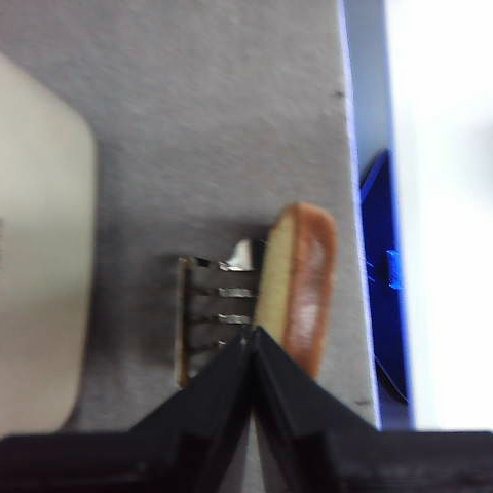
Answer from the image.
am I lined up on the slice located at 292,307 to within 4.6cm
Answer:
Yes.
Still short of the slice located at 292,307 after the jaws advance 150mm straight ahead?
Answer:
No.
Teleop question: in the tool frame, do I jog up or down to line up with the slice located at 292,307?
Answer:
Down.
